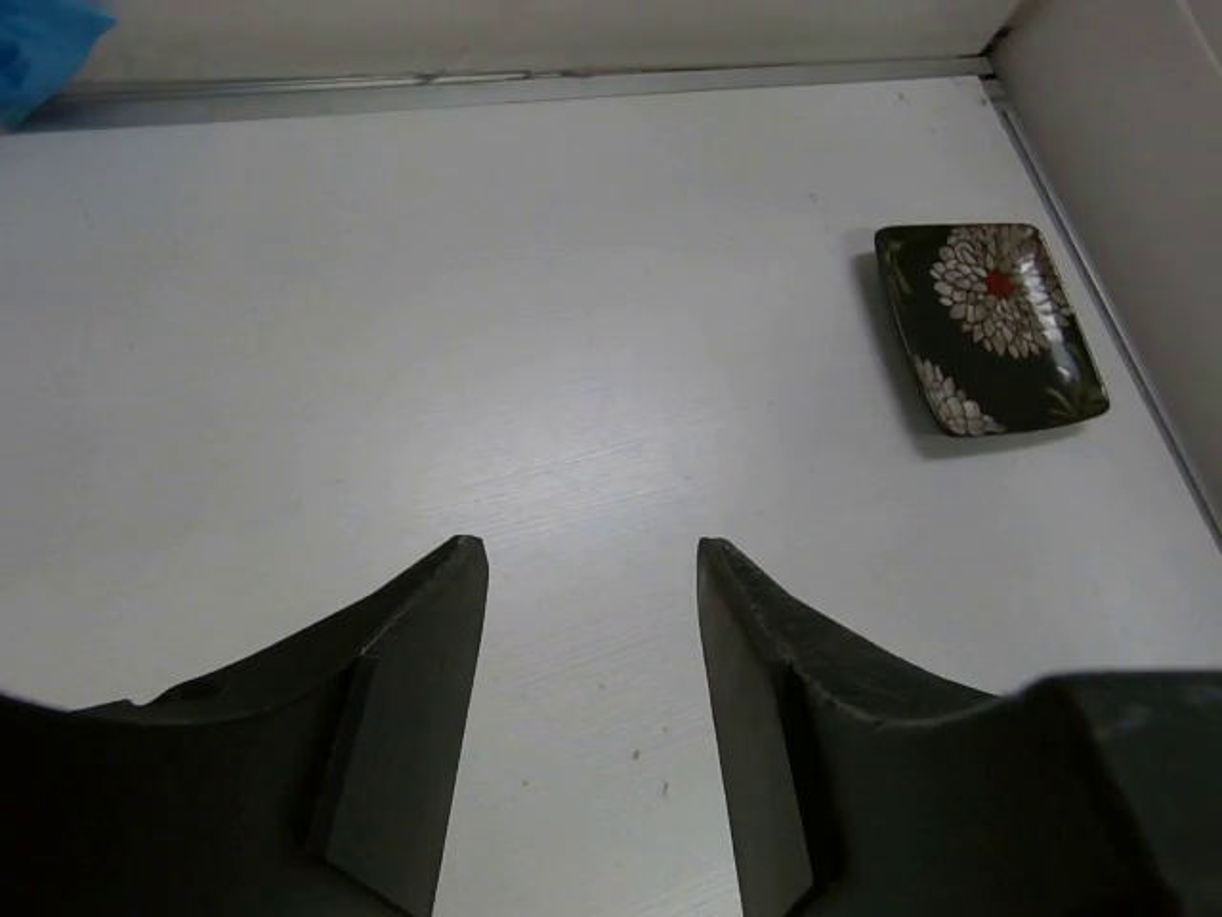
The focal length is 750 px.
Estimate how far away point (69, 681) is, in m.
0.392
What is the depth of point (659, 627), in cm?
49.1
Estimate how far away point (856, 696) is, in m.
0.070
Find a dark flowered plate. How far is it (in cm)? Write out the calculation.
Location: (999, 354)
Edges: (950, 225), (1029, 430)
Size in pixels = √((1029 − 950)² + (430 − 225)²) = 220 px
Physical size ≈ 19.1 cm
Distance from the camera = focal length × physical size / size in pixels = 750 × 19.1 / 220 = 65.1 cm
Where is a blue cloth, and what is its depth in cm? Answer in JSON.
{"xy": [48, 37], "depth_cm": 44.8}
